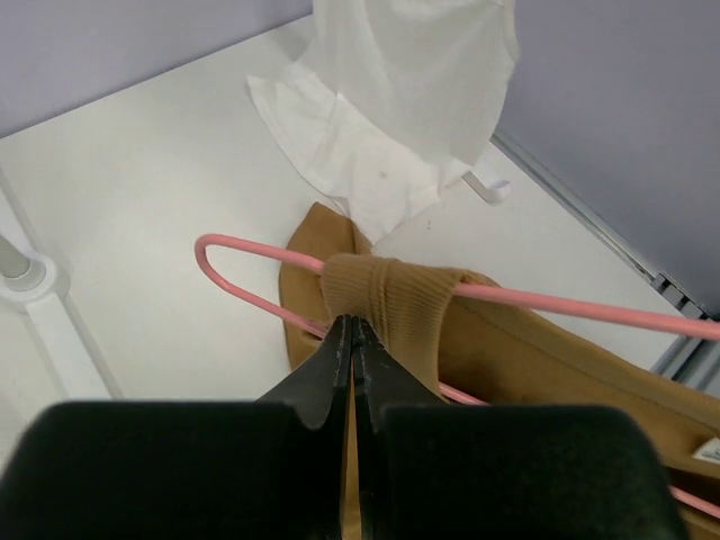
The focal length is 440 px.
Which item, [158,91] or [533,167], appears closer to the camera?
[158,91]

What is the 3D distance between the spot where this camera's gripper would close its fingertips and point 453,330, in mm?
35

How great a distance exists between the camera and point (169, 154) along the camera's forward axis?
55.0 centimetres

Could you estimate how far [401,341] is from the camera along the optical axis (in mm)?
138

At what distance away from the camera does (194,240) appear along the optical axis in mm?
501

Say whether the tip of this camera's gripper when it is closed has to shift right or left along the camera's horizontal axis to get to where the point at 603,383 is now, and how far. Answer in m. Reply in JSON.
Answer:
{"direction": "right", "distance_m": 0.083}

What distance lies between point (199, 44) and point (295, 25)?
0.159 meters

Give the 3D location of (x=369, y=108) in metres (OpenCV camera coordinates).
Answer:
(0.011, -0.225, 0.595)

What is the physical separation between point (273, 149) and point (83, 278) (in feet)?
0.888

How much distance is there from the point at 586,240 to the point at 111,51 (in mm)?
655

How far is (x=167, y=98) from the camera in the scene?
1.936ft

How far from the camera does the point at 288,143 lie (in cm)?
57.9

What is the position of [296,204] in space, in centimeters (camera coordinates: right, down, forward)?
(-8.0, -8.6, 54.0)

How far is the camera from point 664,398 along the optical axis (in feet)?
0.461

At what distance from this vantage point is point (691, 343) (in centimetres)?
52.5

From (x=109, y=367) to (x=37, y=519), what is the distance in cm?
46.4

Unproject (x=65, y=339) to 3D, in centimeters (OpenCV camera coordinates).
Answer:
(-28.4, 6.2, 41.6)

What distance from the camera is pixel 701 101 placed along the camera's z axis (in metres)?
0.477

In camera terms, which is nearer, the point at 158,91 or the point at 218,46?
the point at 158,91

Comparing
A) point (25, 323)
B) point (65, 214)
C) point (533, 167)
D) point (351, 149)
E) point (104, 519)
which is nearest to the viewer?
point (104, 519)

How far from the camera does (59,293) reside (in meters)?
0.442

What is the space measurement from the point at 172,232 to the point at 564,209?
501 mm

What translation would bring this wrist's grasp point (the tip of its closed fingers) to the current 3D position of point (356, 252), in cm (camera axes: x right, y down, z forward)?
(-0.5, -4.4, 36.6)

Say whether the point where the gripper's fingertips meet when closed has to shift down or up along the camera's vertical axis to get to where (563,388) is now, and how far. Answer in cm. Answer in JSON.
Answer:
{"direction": "down", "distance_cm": 2.1}

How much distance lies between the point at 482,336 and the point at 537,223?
47.3cm

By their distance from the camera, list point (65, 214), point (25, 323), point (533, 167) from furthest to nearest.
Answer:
point (533, 167)
point (65, 214)
point (25, 323)
